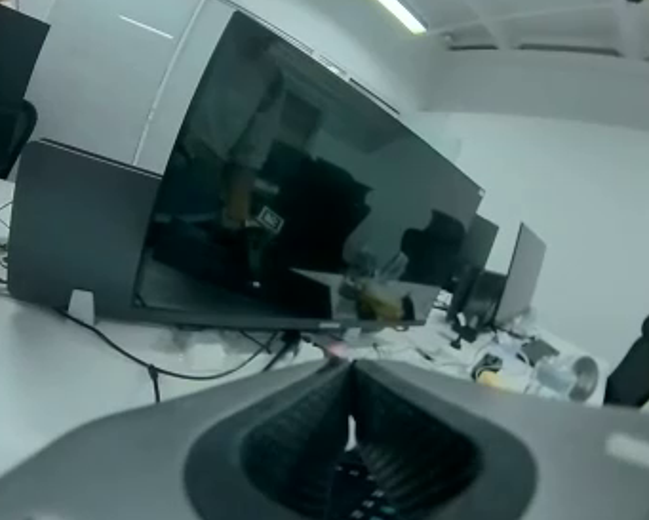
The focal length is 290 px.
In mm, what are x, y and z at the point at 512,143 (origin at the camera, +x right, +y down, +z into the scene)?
(1994, -1189, 2491)

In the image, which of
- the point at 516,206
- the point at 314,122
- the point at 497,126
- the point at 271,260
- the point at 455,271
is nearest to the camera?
the point at 314,122

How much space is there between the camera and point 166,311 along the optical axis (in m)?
0.339

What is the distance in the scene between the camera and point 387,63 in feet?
9.983

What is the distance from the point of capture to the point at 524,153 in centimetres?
239.5

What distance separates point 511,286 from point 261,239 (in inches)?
37.59

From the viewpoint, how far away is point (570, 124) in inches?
80.75

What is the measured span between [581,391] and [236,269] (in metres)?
0.847

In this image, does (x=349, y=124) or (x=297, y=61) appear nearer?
(x=297, y=61)

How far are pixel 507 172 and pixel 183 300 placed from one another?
312.9 cm

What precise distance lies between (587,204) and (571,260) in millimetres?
525

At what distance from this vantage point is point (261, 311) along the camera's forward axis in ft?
1.358

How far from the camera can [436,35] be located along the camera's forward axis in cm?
312.3

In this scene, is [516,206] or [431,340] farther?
[516,206]

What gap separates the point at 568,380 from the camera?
44.4cm

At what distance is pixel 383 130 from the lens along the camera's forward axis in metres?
0.386

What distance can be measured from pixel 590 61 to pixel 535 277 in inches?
111.01

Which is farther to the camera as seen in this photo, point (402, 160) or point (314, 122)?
point (402, 160)

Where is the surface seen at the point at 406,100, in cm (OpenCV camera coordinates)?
(110.0, -215.4, 338.5)

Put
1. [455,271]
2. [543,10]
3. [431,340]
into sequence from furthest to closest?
[543,10]
[455,271]
[431,340]

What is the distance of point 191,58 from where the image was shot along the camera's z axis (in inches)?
81.21

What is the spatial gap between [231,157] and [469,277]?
1000mm

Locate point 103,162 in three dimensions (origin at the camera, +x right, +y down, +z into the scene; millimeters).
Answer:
(-296, -119, 317)
